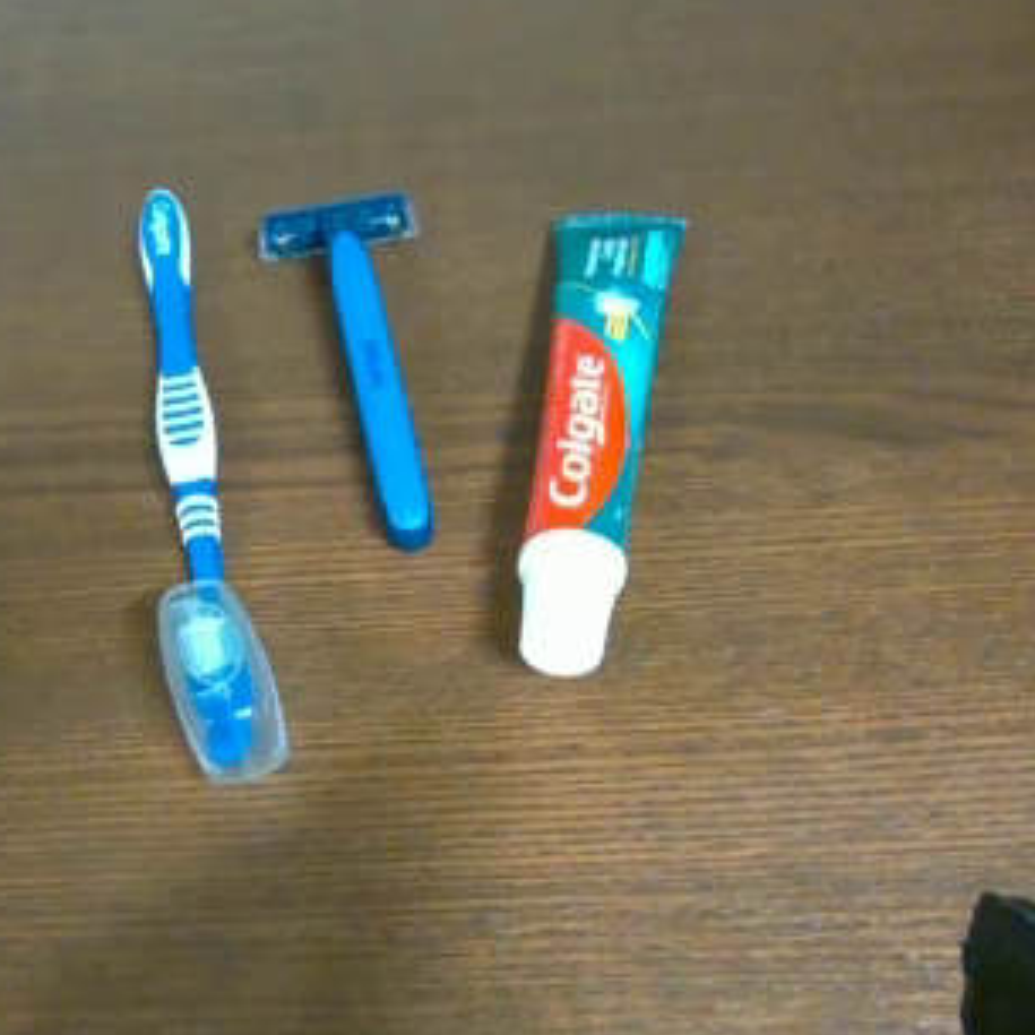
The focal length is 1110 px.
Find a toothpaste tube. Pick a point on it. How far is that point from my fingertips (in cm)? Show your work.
Where the fingertips would meet: at (374, 970), depth ≈ 9.5 cm
Toothpaste tube: at (615, 246), depth ≈ 28.3 cm
Forward = object depth - fingertip depth = 28.3 - 9.5 = 18.8 cm
Right of the fingertips ≈ 6.2 cm
Down from the fingertips ≈ -11.7 cm
Distance = sqrt(forward^2 + right^2 + down^2) = sqrt(18.8^2 + 6.2^2 + (-11.7)^2) = 23.0 cm
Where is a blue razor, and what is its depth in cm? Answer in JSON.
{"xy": [374, 218], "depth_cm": 30.3}
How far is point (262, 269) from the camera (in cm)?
30.6
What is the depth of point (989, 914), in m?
0.091
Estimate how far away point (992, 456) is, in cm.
25.0
